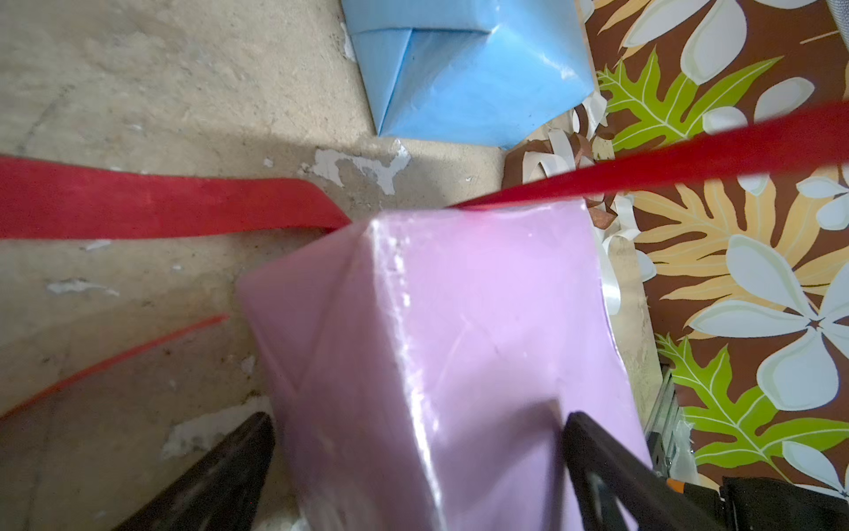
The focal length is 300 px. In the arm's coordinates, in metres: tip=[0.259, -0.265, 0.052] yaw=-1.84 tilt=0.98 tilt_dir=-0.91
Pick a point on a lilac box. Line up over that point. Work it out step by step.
Lilac box: at (460, 322)
Where the gripper would land: (422, 431)
Offset right in the picture ≈ -0.016 m (measured parallel to the ground, though from here the point appears right of the landing spot)
Offset up in the picture ≈ 0.030 m
Picture right, in the arm's axes = (cos(yaw), sin(yaw)) = (cos(-1.84), sin(-1.84)) = (-0.266, -0.964)
Picture up, in the arm's axes = (-sin(yaw), cos(yaw)) = (0.964, -0.266)
Move = offset right × picture right + offset up × picture up = -0.016 × (-0.266, -0.964) + 0.030 × (0.964, -0.266) = (0.033, 0.007) m
New position = tip + move = (0.259, -0.265) + (0.033, 0.007) = (0.292, -0.258) m
Distance to move = √(0.033² + 0.007²) = 0.034 m
Lined up before the move (within 0.02 m)? 0.034 ≥ 0.02, so no
